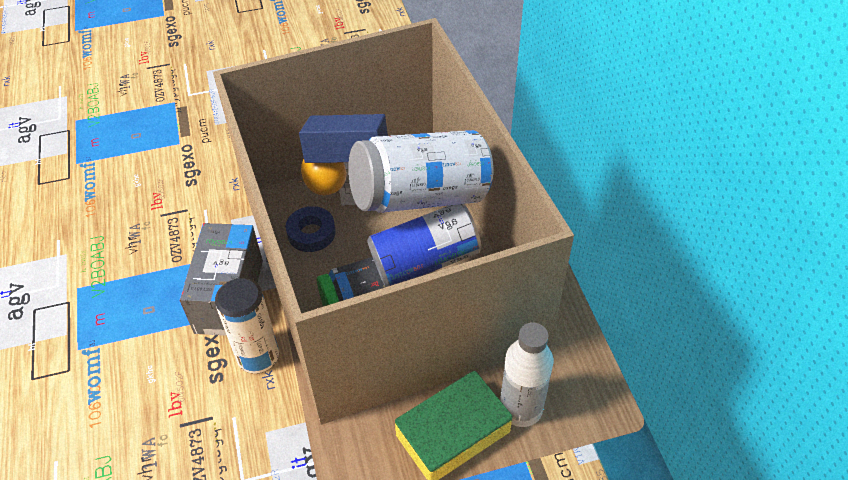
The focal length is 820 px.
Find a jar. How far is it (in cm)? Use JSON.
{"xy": [420, 171], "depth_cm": 88.2}
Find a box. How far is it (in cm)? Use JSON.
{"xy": [215, 268], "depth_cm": 101.0}
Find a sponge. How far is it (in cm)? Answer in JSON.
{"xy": [453, 426], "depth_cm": 91.5}
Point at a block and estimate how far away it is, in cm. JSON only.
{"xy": [338, 135], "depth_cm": 101.1}
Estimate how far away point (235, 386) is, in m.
0.994
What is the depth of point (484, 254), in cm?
111.1
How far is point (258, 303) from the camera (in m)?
0.911
